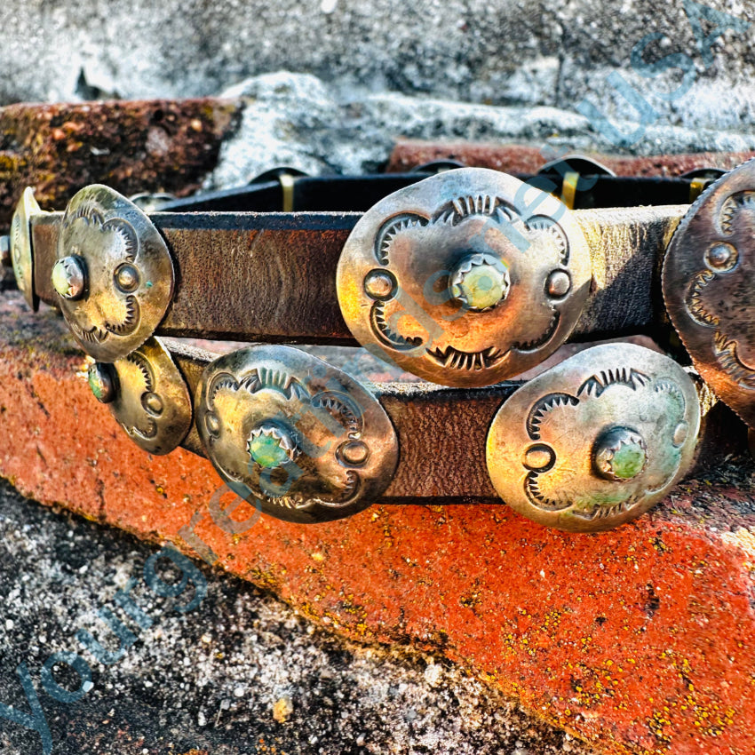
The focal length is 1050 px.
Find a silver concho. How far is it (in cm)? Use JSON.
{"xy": [595, 438], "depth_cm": 19.8}
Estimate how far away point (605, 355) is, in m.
0.20
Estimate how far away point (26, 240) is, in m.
0.26
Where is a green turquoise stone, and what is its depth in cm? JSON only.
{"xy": [482, 286], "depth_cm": 18.6}
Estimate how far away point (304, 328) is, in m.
0.21
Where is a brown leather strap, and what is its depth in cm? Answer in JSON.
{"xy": [303, 272], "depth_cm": 20.5}
